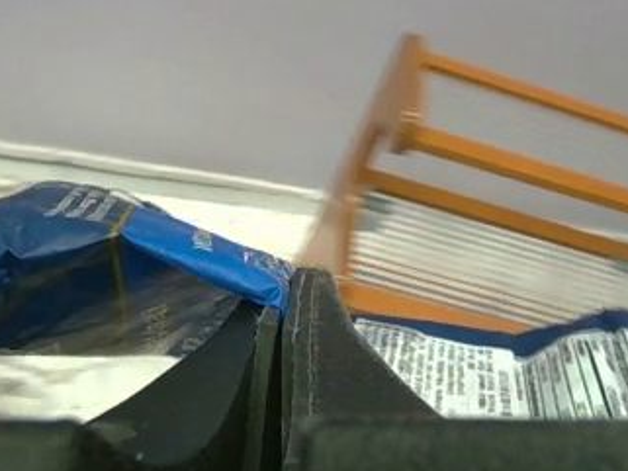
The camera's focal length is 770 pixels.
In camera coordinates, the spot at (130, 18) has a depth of 65.4 cm.
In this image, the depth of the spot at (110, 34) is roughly 66.7 cm.
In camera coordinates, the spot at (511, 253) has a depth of 66.6 cm.
